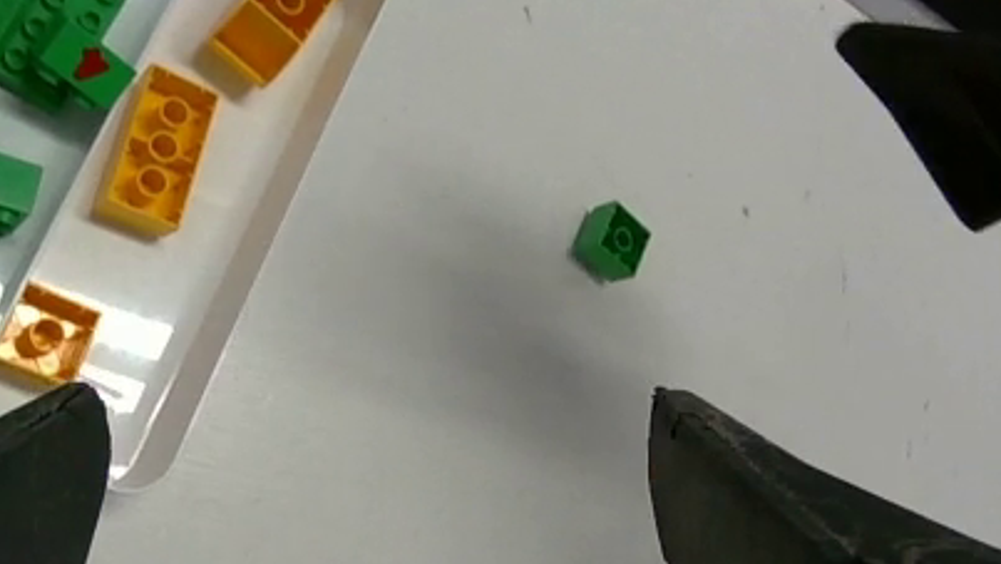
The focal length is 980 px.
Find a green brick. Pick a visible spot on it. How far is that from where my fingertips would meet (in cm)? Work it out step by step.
Where the fingertips would meet: at (373, 410), depth ≈ 14.9 cm
Green brick: at (612, 239), depth ≈ 54.1 cm
Ahead = object depth − fingertip depth = 54.1 − 14.9 = 39.2 cm
Right of the fingertips ≈ 11.8 cm
Down from the fingertips ≈ -5.0 cm
Straight-line distance = √(ahead² + right² + down²) = √(39.2² + 11.8² + (-5.0)²) = 41.2 cm
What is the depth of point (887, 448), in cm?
69.4
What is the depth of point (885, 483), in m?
0.69
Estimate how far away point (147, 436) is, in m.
0.40
